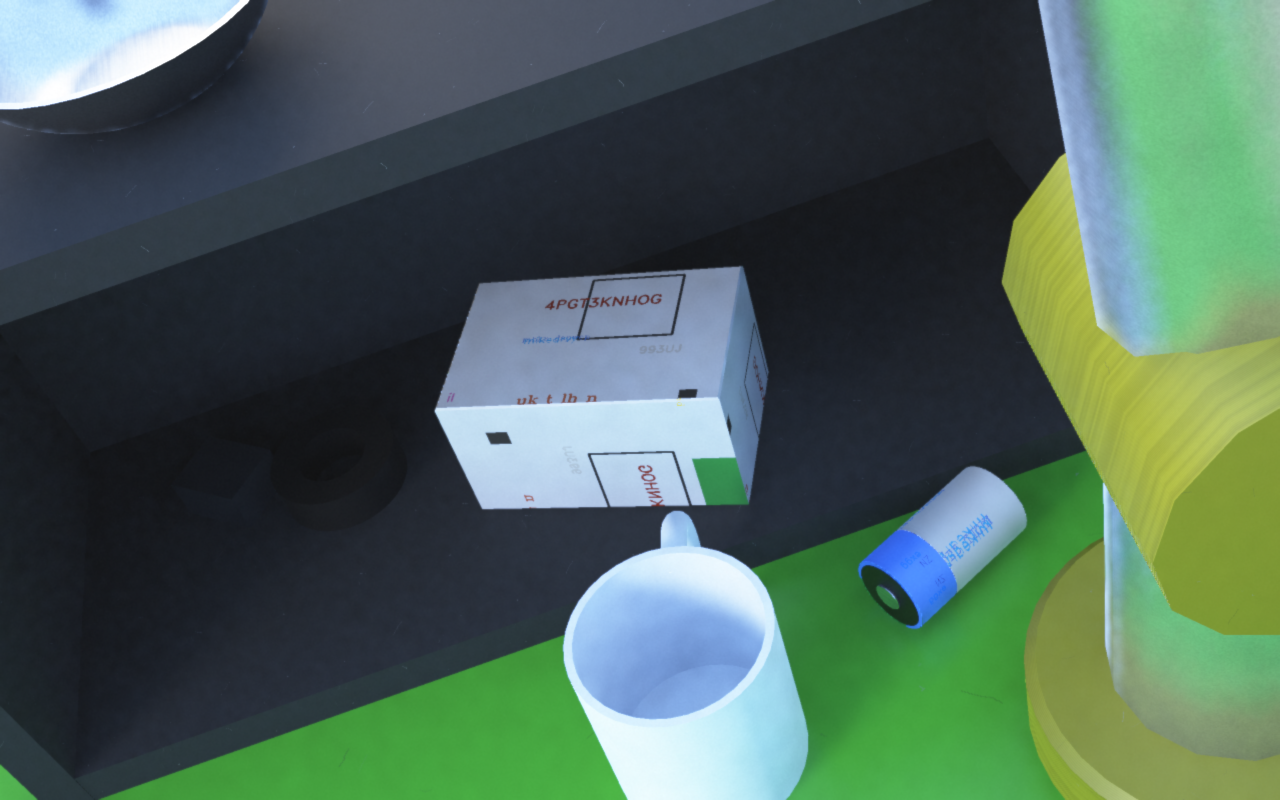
how much further is the point at (167, 412) than the mug near (682, 663) from the cam
Answer in a sentence.
=> How much farther the point at (167, 412) is than the mug near (682, 663) from the camera: 15.4 centimeters.
Please report the distance between the lens and the box near (608, 391). Answer in a sentence.
=> The box near (608, 391) sits 57.5 centimeters from the camera.
Is the battery near (942, 546) more in the foreground than the point at (53, 210)? (Y/N)
=> N
Would the point at (292, 59) be more than 80 centimeters from the camera in this shot? (Y/N)
=> N
What's the range from the camera to the point at (828, 431)? Answer in a sentence.
=> In camera coordinates, the point at (828, 431) has a depth of 62.2 centimeters.
